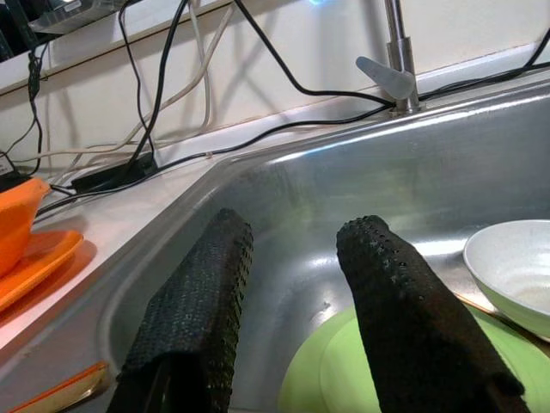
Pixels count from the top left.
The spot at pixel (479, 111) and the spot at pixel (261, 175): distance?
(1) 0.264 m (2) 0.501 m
(1) 0.264 m
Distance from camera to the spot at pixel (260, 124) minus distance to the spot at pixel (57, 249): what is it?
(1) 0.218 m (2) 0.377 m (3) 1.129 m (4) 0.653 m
(1) 0.218 m
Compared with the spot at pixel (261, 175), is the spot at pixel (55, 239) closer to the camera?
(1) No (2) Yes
(2) Yes
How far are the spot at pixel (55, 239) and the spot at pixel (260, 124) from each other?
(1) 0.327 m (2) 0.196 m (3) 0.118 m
(1) 0.327 m
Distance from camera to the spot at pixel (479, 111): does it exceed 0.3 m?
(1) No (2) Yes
(2) Yes
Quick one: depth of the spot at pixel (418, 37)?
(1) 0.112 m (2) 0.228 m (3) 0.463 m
(3) 0.463 m
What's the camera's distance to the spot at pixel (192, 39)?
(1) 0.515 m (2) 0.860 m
(1) 0.515 m
